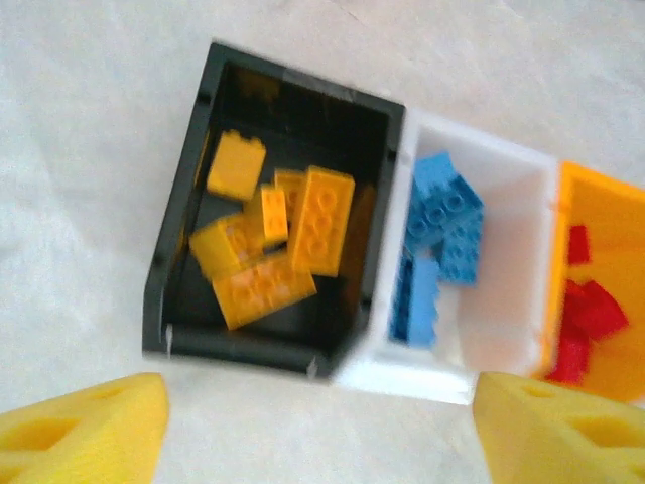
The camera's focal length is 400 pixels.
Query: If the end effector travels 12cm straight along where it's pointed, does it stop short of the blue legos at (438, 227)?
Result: Yep
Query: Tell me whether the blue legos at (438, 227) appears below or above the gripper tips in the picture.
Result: In the picture, the blue legos at (438, 227) is above the gripper tips.
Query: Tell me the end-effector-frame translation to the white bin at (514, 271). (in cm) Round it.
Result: The TCP reaches the white bin at (514, 271) after a tool-frame translation of 14cm to the right, 7cm down and 17cm forward.
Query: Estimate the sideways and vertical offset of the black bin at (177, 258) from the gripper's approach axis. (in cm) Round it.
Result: The alignment correction needed for the black bin at (177, 258) in the end effector's frame is 8cm to the left and 3cm down.
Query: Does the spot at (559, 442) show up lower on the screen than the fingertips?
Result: Yep.
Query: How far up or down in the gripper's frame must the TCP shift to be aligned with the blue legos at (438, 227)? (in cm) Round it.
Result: The TCP, moving up or down in the tool frame to center on the blue legos at (438, 227), needs to go 4cm down.
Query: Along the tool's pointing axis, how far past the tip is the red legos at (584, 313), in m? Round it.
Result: Roughly 0.19m.
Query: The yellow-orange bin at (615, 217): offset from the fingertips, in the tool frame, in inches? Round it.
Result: Measured from the fingertips in the gripper's frame, the yellow-orange bin at (615, 217) lies 9in to the right, 2in down and 9in forward.
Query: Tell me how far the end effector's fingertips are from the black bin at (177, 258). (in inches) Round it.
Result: My estimate: 6in.
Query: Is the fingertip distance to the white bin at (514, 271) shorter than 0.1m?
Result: Nope
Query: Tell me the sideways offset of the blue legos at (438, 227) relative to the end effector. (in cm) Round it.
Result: Roughly 9cm to the right for the blue legos at (438, 227).
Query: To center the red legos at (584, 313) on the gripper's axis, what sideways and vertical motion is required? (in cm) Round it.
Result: The in-plane displacement from the gripper axis to the red legos at (584, 313) amounts to 21cm to the right and 11cm down.
